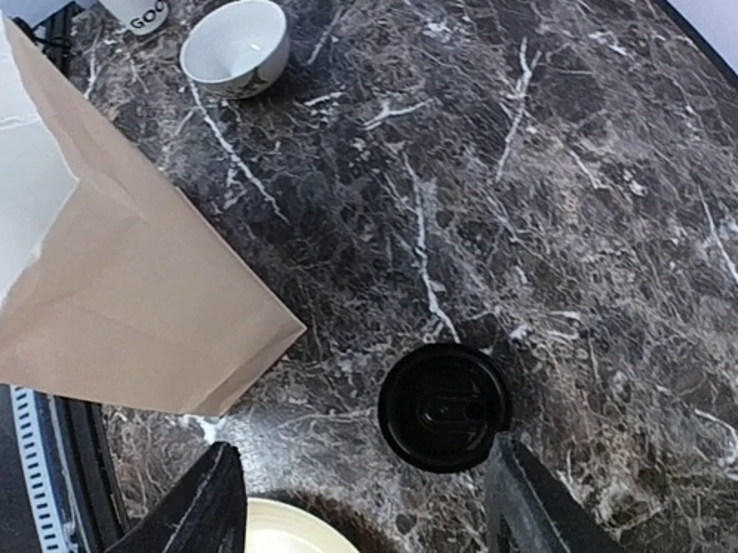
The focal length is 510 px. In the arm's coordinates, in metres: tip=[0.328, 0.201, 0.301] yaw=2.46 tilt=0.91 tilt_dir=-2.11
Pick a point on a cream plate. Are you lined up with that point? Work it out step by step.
Cream plate: pixel (283, 535)
Spot straight below the gripper: (436, 448)
Gap right in the image ~ -0.121 m
Gap up in the image ~ -0.073 m
Image right, in the arm's axes = (cos(yaw), sin(yaw)) = (cos(2.46), sin(2.46)) = (-0.777, 0.630)
Image up, in the arm's axes = (-sin(yaw), cos(yaw)) = (-0.630, -0.777)
Move = gap right * image right + gap up * image up = -0.121 * (-0.777, 0.630) + (-0.073) * (-0.630, -0.777) = (0.140, -0.020) m
Goal = tip + move = (0.328, 0.201) + (0.140, -0.020) = (0.468, 0.181) m
Distance to move = sqrt(0.140**2 + (-0.020)**2) = 0.141 m
Lined up (within 0.02 m)? 0.141 >= 0.02, so no
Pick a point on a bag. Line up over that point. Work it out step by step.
Bag: pixel (73, 279)
Spot straight below the gripper: (436, 448)
Gap right in the image ~ -0.132 m
Gap up in the image ~ 0.061 m
Image right, in the arm's axes = (cos(yaw), sin(yaw)) = (cos(2.46), sin(2.46)) = (-0.777, 0.630)
Image up, in the arm's axes = (-sin(yaw), cos(yaw)) = (-0.630, -0.777)
Move = gap right * image right + gap up * image up = -0.132 * (-0.777, 0.630) + 0.061 * (-0.630, -0.777) = (0.064, -0.131) m
Goal = tip + move = (0.328, 0.201) + (0.064, -0.131) = (0.392, 0.070) m
Distance to move = sqrt(0.064**2 + (-0.131)**2) = 0.146 m
Lined up already (within 0.02 m)? 0.146 >= 0.02, so no
